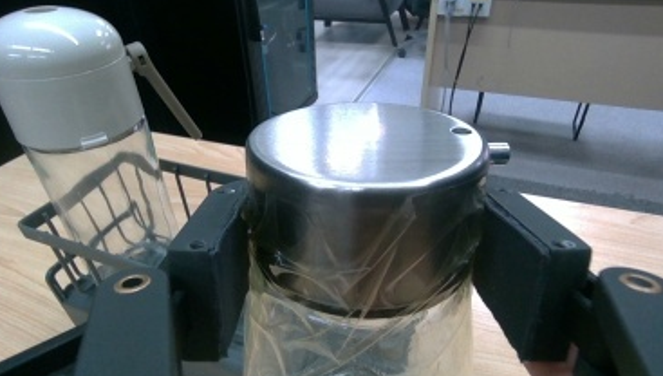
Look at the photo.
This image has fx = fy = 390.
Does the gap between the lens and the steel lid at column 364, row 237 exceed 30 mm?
yes
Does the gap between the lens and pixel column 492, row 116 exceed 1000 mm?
yes
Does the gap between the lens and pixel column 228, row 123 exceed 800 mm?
yes
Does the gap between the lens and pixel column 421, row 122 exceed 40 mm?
yes
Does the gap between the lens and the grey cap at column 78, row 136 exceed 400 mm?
no
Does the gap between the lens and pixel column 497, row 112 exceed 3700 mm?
no
